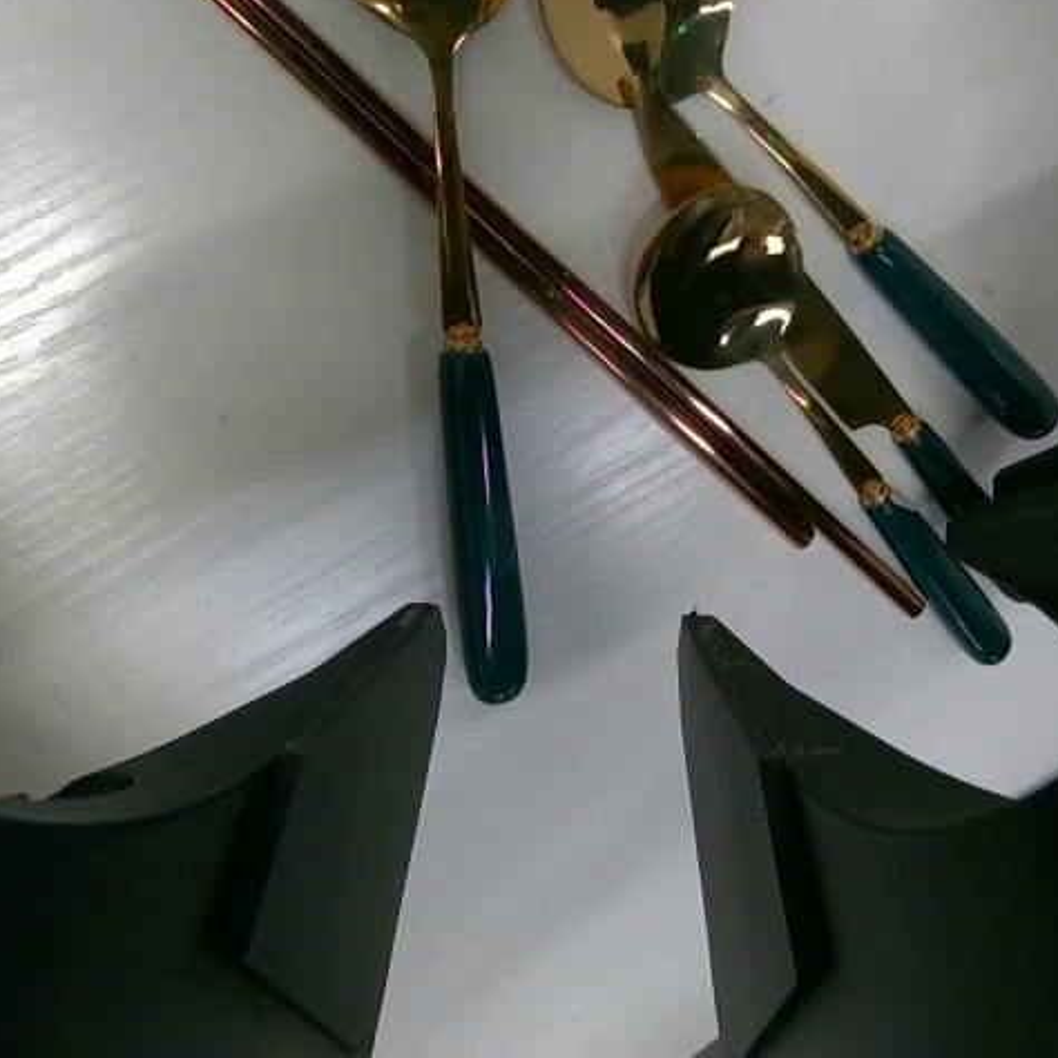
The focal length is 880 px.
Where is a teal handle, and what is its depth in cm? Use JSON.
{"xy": [478, 478], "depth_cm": 18.6}
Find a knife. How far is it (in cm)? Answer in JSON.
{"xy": [686, 170], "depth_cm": 18.9}
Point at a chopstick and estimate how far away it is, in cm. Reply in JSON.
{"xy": [690, 416], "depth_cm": 21.2}
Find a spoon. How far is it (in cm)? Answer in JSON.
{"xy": [438, 18], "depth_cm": 15.7}
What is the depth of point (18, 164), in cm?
14.6
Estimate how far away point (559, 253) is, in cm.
18.7
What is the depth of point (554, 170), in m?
0.18
